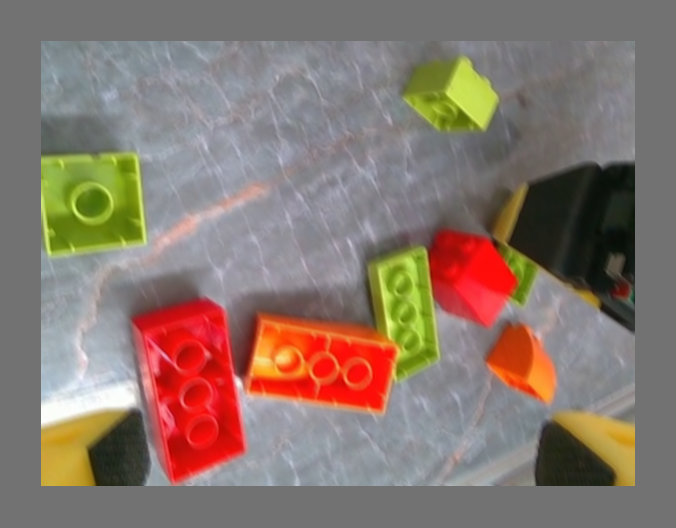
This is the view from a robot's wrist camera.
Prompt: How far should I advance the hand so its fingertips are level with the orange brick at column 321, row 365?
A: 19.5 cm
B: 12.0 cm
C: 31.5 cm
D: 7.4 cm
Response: B

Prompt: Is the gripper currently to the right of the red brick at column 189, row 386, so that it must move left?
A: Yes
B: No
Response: A

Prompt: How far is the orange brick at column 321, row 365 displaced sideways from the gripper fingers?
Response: 0.9 cm left.

